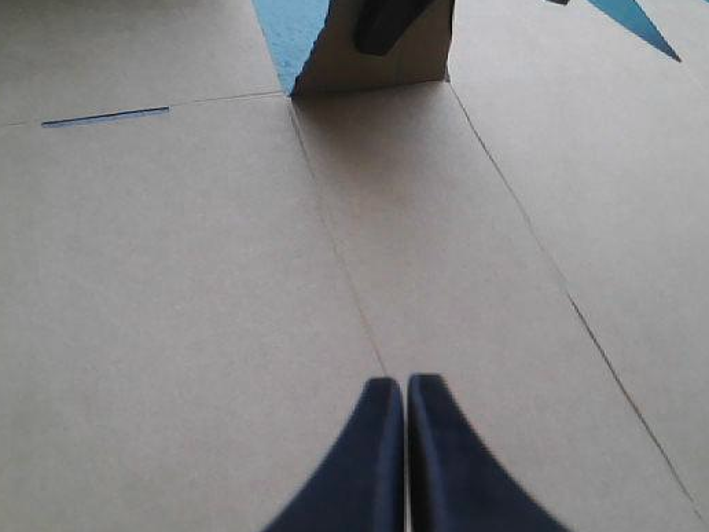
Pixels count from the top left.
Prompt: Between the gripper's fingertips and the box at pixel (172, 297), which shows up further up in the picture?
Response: In the picture, the box at pixel (172, 297) appears further up.

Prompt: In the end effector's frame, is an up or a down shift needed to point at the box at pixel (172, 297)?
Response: It's down in the gripper's frame.

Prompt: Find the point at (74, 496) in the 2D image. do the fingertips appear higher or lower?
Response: The fingertips are higher in the 2D image.

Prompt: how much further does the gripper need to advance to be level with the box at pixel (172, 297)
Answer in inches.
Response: Around 7.7 in to go.

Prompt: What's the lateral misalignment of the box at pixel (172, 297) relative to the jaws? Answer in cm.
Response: Close to 10.8 cm to the left.

